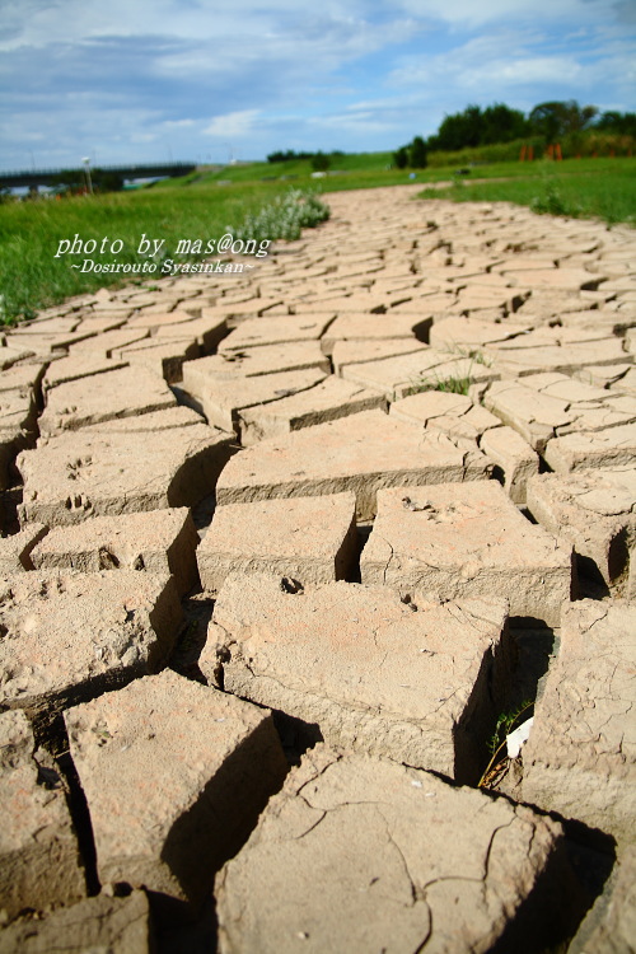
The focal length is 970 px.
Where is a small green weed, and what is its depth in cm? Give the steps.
Position in the image: (284, 218)
Opposite edges: (234, 234), (326, 205)
Apparent size = sqrt((326 - 234)^2 + (234 - 205)^2) = 96 px
Real size ≈ 40.0 cm
Distance from the camera = focal length * real size / apparent size = 970 * 40.0 / 96 = 404.2 cm
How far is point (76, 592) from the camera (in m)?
1.316
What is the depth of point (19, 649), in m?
1.254
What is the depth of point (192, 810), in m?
1.124
